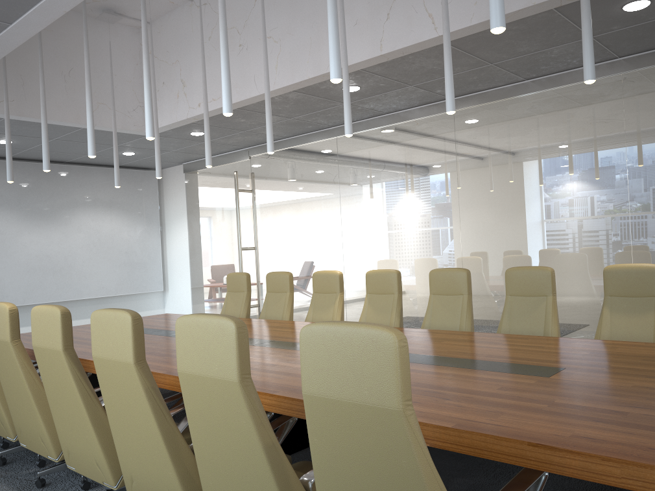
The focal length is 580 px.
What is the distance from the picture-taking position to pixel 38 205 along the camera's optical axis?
397 inches

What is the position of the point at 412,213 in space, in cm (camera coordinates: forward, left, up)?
(792, -116, 44)

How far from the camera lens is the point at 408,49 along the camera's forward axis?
5.42 metres

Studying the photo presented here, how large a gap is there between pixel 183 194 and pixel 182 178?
34cm

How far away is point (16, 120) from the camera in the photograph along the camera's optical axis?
7.33 meters

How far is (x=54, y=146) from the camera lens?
9040 mm

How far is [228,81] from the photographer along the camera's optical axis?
157 inches

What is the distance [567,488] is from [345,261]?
5.29 meters

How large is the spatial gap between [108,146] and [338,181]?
3797 mm

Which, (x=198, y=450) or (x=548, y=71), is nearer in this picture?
(x=198, y=450)

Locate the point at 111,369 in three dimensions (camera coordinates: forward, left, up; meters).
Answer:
(3.01, 1.13, -0.65)

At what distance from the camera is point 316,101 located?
7191 mm

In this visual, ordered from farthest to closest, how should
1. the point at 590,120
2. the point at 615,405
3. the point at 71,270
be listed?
the point at 71,270, the point at 590,120, the point at 615,405

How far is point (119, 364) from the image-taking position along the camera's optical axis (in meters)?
2.94

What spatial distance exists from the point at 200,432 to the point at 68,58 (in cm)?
659

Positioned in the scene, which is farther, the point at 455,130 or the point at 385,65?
the point at 455,130

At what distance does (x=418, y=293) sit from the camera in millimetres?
7891

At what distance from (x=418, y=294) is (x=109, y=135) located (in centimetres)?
507

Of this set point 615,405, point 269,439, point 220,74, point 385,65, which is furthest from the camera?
point 220,74

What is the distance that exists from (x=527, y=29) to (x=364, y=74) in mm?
1756

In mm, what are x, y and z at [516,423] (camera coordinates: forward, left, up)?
(2380, -782, -735)

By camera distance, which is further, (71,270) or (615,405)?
(71,270)

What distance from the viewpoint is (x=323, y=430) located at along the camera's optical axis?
6.71ft
